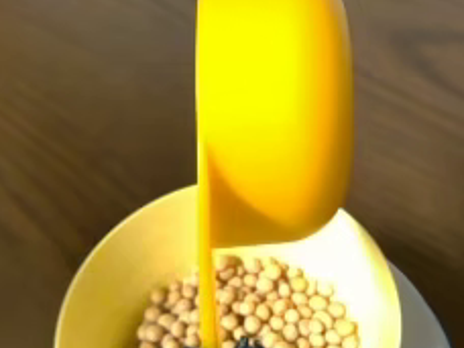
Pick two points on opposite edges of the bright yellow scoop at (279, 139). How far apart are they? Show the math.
True span ≈ 2.6 cm
Opposite edges: (199, 140), (351, 139)
Span in the image = √((351 - 199)² + (140 - 139)²) = 152 px
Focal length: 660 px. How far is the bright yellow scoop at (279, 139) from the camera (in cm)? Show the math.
Distance = focal length · true span / span in the image = 660 · 2.6 / 152 = 11.3 cm
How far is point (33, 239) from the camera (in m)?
0.376
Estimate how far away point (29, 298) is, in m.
0.350
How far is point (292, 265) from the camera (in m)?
0.273
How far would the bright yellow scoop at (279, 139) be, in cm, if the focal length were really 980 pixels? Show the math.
Distance = focal length · true span / span in the image = 980 · 2.6 / 152 = 16.8 cm
